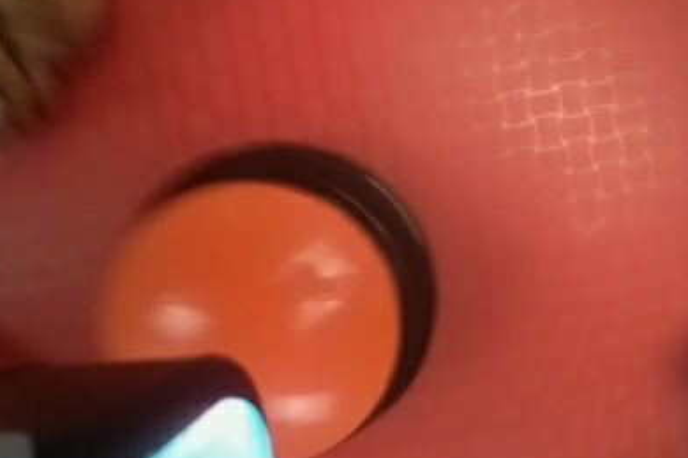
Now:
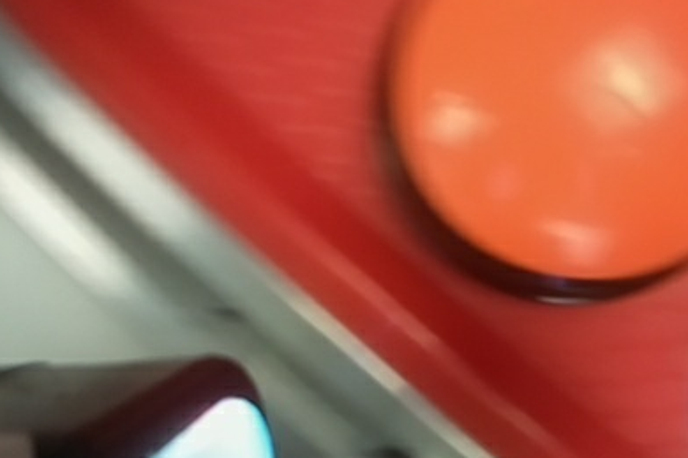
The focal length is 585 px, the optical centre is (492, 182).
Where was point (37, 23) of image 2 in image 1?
out of view
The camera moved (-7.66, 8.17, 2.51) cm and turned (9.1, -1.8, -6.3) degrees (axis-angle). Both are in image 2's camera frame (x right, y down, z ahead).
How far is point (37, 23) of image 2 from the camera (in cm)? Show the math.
Same point in image 1: out of view, so can't triangulate
Depth by eye ≈ 12.0 cm
